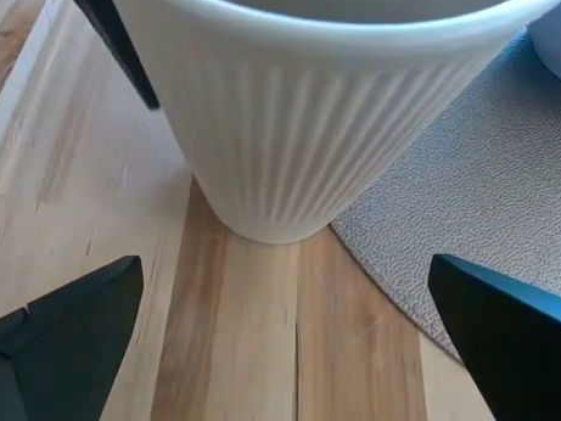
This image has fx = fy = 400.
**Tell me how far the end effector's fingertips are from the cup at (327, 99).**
6.1 centimetres

